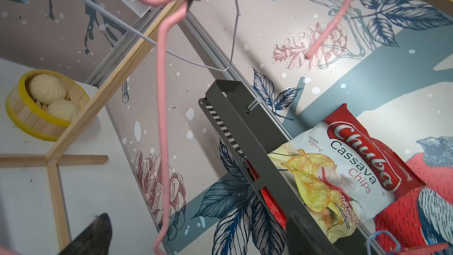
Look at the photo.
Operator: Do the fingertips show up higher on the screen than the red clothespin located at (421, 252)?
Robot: Yes.
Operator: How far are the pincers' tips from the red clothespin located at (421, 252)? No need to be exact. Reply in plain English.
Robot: The red clothespin located at (421, 252) is located 11 inches from the end effector's fingertips.
